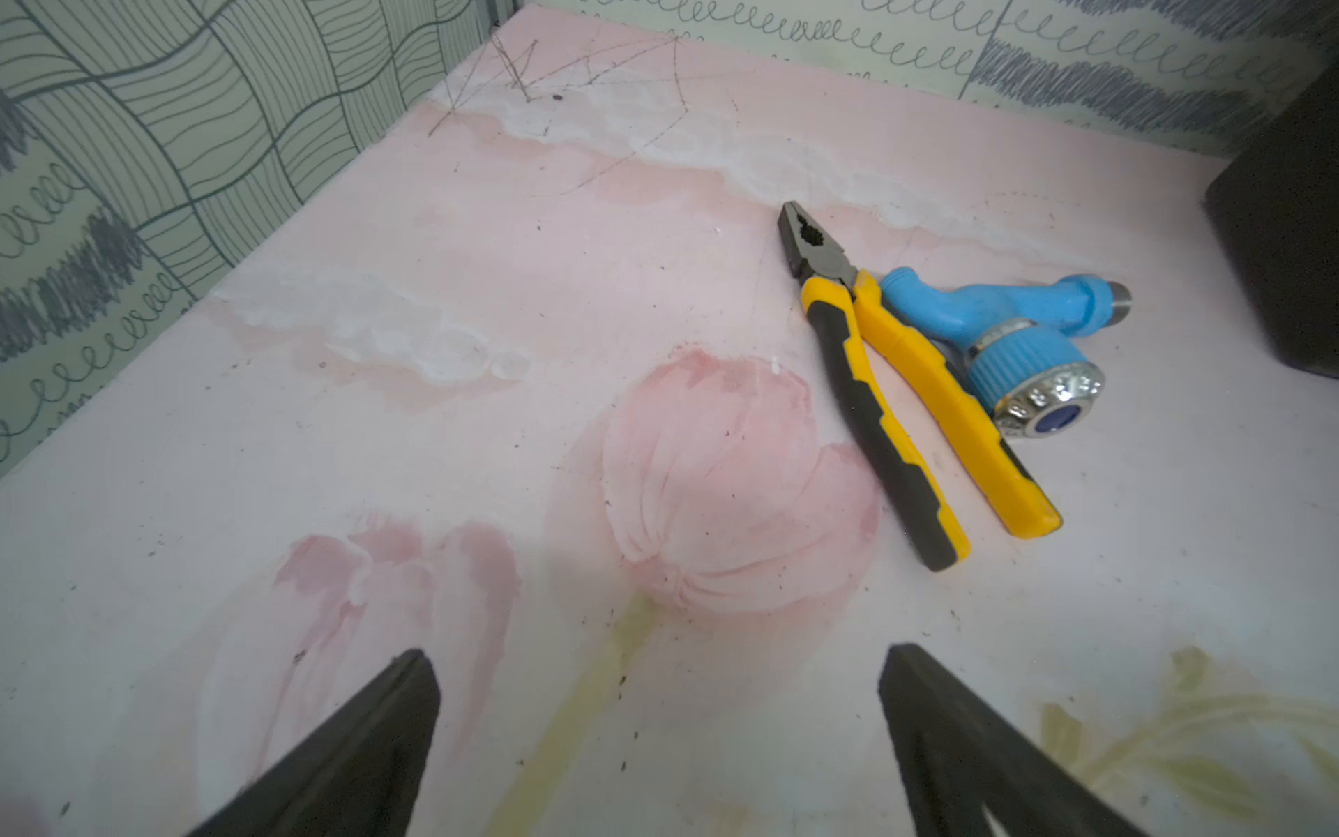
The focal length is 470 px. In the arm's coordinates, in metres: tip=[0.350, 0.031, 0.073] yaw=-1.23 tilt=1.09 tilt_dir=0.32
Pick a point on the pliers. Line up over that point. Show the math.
Pliers: at (957, 416)
Where the gripper would land: (654, 706)
Error right in the image ≈ 0.118 m
Error up in the image ≈ 0.091 m
Image right, in the arm's axes = (cos(yaw), sin(yaw)) = (cos(-1.23), sin(-1.23)) = (0.334, -0.942)
Image up, in the arm's axes = (-sin(yaw), cos(yaw)) = (0.942, 0.334)
Move = error right × image right + error up × image up = 0.118 × (0.334, -0.942) + 0.091 × (0.942, 0.334) = (0.125, -0.081) m
Goal = tip + move = (0.350, 0.031) + (0.125, -0.081) = (0.475, -0.050) m
Distance to move = √(0.125² + (-0.081)²) = 0.149 m
Lined up before moving (within 0.02 m)? 0.149 ≥ 0.02, so no
